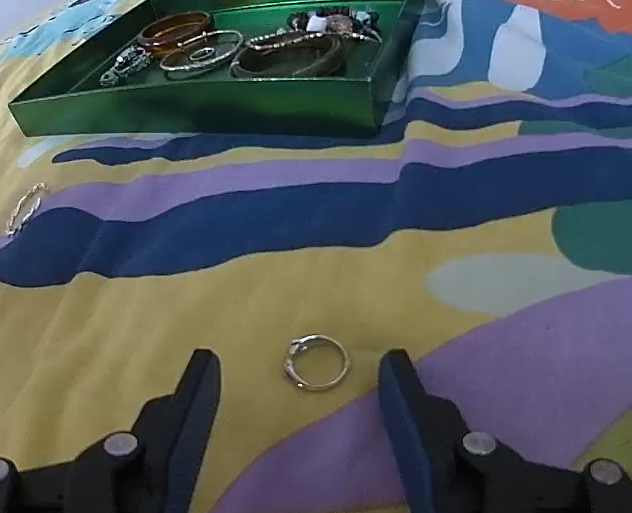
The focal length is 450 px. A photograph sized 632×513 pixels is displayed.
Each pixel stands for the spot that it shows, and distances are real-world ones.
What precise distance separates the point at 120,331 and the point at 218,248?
5.3 cm

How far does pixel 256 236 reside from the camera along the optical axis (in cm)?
17.9

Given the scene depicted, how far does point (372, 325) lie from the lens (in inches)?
5.55

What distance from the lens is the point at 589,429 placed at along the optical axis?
0.322 feet

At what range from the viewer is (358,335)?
14.0 cm

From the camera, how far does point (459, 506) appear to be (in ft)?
0.219

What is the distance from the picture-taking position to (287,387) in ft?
0.439

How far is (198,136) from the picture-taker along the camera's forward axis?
0.244 m

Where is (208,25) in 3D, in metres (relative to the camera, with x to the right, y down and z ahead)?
(-0.095, -0.205, 0.348)

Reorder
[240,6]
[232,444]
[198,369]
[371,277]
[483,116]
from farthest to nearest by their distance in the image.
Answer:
[240,6] > [483,116] > [371,277] > [232,444] > [198,369]

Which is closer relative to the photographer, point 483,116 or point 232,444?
point 232,444

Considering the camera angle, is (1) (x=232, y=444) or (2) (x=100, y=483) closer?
(2) (x=100, y=483)

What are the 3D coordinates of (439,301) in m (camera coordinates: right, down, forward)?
(0.040, 0.015, 0.139)

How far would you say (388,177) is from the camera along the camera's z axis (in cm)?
18.5

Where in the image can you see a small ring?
(318,362)

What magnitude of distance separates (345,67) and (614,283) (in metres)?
0.208

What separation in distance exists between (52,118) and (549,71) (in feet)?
1.087

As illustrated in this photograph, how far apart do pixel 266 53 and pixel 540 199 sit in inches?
8.53
